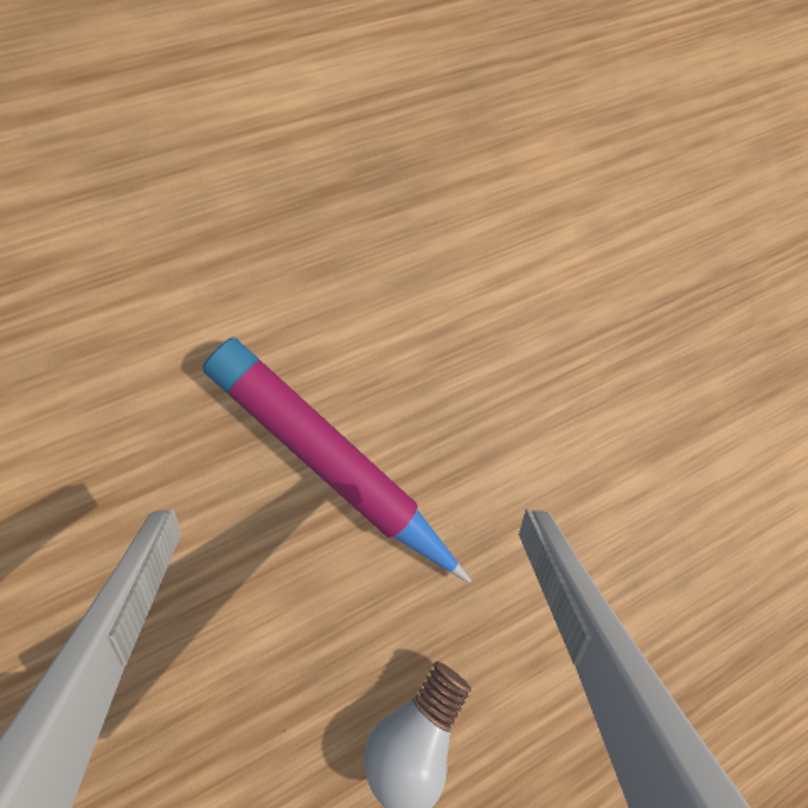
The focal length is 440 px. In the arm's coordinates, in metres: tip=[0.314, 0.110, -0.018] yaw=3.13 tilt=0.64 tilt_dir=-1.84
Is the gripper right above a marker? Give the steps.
Marker: at (325, 450)
Spot straight below the gripper: (321, 493)
Gap right in the image ≈ 0.000 m
Gap up in the image ≈ 0.019 m
Image right, in the arm's axes = (cos(yaw), sin(yaw)) = (cos(3.13), sin(3.13)) = (-1.000, 0.012)
Image up, in the arm's axes = (-sin(yaw), cos(yaw)) = (-0.012, -1.000)
Move = gap right · image right + gap up · image up = 0.000 · (-1.000, 0.012) + 0.019 · (-0.012, -1.000) = (0.000, -0.019) m
New position = tip + move = (0.314, 0.110) + (0.000, -0.019) = (0.314, 0.091) m
Distance to move = √(0.000² + (-0.019)²) = 0.019 m
Lined up (within 0.02 m)? 0.019 < 0.02, so yes
